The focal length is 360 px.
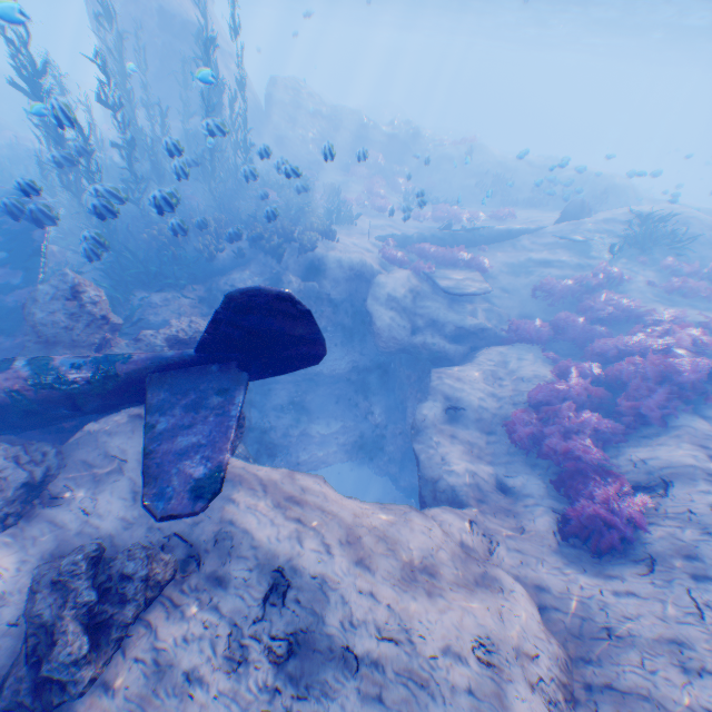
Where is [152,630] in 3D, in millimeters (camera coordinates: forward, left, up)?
(4375, 2495, -3370)

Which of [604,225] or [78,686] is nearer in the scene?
[78,686]

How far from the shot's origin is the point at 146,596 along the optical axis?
4.17 meters

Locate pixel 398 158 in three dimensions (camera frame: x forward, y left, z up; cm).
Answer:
(2711, -326, 1504)

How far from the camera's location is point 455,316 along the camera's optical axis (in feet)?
43.4

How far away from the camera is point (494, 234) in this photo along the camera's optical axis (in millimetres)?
17328

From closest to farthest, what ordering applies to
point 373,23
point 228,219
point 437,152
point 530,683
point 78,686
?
point 78,686 → point 530,683 → point 228,219 → point 437,152 → point 373,23

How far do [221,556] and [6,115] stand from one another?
42.5 m

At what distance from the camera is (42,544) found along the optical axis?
4949 millimetres

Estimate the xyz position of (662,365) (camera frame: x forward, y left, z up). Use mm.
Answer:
(8617, -7419, -229)

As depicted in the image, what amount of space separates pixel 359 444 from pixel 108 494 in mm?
11098

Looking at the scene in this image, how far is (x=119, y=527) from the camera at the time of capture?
17.2ft

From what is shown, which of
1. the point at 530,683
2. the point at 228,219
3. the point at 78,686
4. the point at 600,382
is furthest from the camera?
the point at 228,219

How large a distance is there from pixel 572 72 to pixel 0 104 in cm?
9969

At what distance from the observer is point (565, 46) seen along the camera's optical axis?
46750 millimetres

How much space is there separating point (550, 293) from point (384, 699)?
13.3m

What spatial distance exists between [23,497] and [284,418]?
392 inches

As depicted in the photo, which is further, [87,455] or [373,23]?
[373,23]

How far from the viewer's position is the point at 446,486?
8281 mm

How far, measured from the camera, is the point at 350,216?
19.4m

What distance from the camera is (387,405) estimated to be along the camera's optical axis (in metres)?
15.2

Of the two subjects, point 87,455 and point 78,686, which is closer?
point 78,686

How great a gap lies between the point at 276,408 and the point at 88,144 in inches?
414
